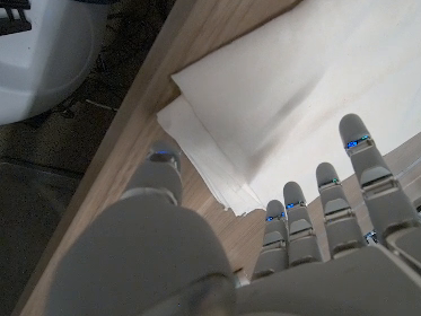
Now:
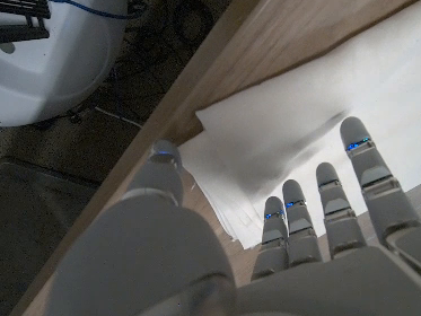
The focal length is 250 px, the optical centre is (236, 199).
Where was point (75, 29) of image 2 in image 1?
[56, 19]
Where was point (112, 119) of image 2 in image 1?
[104, 110]
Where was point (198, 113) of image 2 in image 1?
[173, 76]
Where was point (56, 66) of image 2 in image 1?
[42, 58]
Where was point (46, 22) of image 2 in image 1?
[27, 13]
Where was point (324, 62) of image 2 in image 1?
[290, 17]
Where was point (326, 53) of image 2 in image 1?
[292, 8]
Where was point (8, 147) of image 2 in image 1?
[4, 147]
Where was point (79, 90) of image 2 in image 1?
[67, 82]
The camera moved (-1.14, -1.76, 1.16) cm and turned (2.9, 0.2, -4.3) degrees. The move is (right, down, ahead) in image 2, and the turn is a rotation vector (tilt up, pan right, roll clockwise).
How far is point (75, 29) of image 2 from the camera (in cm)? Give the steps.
Match in image 1: (56, 19)
Lens distortion: small, but non-square pixels can throw off triangulation
Estimated depth ~ 54.1 cm
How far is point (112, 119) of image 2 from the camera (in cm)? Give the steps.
Match in image 1: (104, 110)
Lens distortion: small, but non-square pixels can throw off triangulation
Estimated depth ~ 106.0 cm
